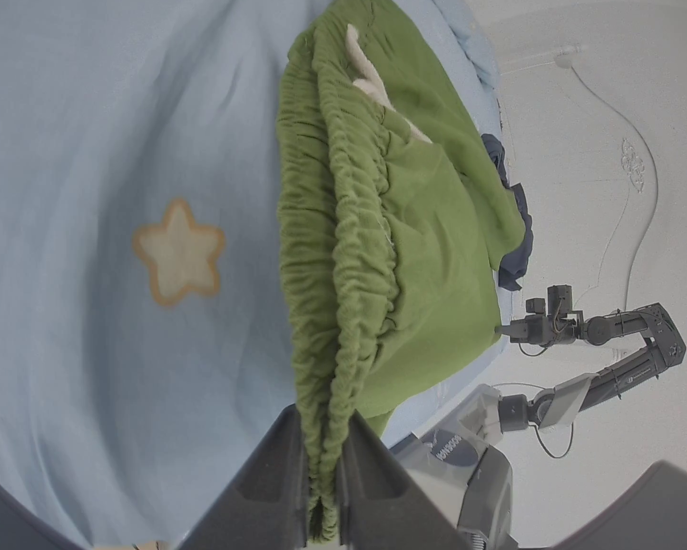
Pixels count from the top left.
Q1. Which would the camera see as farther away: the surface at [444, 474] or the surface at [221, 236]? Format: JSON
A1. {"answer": "surface at [444, 474]"}

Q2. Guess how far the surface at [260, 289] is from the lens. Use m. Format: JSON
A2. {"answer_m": 0.100}

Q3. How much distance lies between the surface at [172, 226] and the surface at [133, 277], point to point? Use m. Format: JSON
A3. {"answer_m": 0.022}

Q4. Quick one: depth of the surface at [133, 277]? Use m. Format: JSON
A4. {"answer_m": 0.063}

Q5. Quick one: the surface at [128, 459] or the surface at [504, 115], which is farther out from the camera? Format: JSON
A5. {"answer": "surface at [504, 115]"}

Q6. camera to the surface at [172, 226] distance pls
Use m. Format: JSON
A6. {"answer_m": 0.073}

